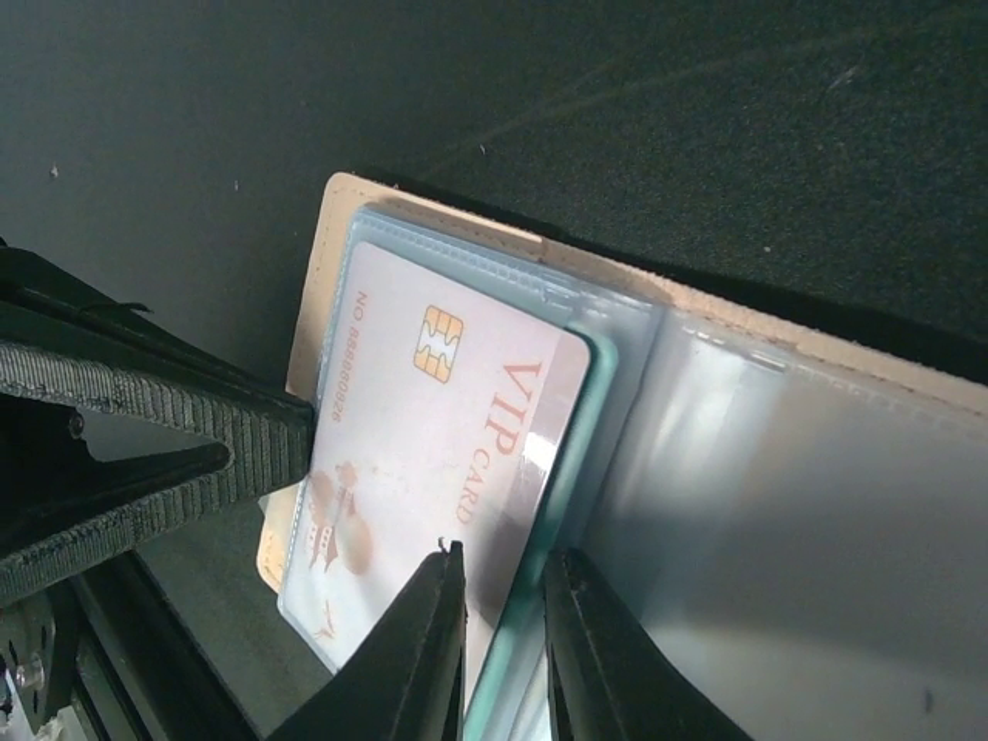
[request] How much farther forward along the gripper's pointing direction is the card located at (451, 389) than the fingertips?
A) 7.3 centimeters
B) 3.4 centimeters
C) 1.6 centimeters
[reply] C)
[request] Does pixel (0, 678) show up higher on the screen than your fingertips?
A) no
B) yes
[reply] A)
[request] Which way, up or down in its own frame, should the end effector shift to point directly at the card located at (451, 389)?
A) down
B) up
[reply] B)
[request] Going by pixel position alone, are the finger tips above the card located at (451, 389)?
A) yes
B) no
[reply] B)
